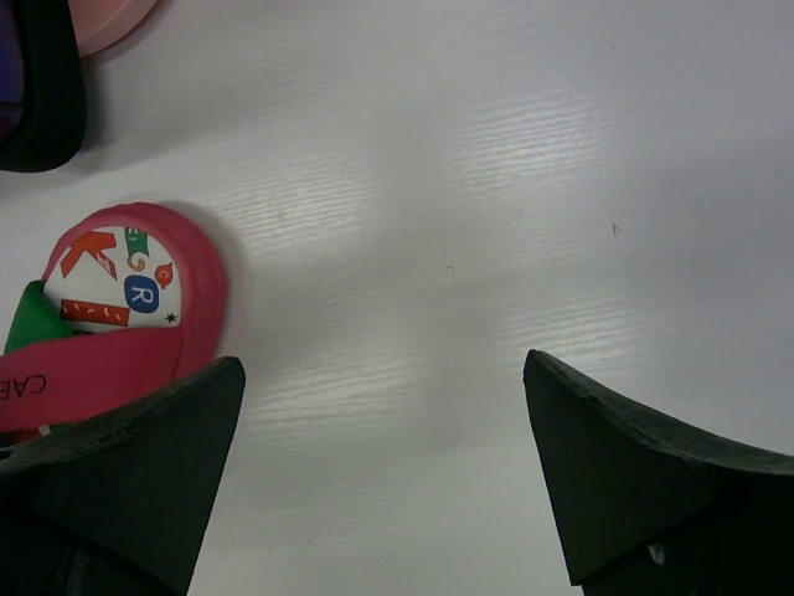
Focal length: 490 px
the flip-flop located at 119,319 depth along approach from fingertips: 0.083 meters
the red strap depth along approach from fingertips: 0.044 meters
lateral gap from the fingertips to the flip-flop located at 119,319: left: 0.148 meters
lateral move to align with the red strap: left: 0.163 meters
